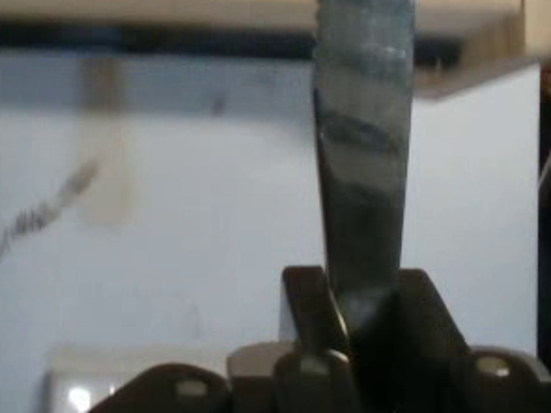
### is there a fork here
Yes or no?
no

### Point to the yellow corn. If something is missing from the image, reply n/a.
n/a

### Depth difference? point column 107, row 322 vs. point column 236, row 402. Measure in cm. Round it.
around 26 cm

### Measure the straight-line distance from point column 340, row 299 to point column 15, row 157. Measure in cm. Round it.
around 25 cm

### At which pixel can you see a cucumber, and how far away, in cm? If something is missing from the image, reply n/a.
n/a

